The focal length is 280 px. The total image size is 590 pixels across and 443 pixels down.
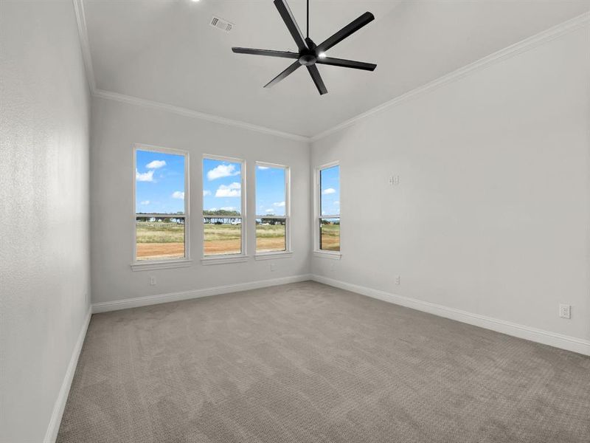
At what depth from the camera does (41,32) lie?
140 centimetres

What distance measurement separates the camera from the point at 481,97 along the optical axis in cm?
322

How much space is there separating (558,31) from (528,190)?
150 cm

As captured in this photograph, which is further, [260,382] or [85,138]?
[85,138]

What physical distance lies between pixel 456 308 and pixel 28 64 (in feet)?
13.9

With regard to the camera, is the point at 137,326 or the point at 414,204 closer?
the point at 137,326

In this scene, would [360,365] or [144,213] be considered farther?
[144,213]

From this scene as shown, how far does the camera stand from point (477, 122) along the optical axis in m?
3.27

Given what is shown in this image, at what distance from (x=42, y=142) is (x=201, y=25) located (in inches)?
92.2

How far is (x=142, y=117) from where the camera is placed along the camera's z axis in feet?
13.5

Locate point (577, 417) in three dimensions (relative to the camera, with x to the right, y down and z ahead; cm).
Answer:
(176, 122, 175)

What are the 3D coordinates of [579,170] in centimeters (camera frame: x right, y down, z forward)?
(262, -46, 258)

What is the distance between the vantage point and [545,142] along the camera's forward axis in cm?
277

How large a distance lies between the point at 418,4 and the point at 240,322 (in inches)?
157

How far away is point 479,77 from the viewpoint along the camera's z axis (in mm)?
3236

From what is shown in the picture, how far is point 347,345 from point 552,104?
3.09m

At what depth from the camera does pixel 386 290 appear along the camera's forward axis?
4320 mm

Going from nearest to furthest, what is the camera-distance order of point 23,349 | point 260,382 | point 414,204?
1. point 23,349
2. point 260,382
3. point 414,204

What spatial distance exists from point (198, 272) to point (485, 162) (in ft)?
14.0

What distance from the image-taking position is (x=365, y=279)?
4.68 meters

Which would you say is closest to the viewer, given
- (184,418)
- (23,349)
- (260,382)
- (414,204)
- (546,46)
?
(23,349)

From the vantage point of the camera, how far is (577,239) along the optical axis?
2590 mm

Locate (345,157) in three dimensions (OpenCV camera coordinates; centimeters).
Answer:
(92, -116, 510)
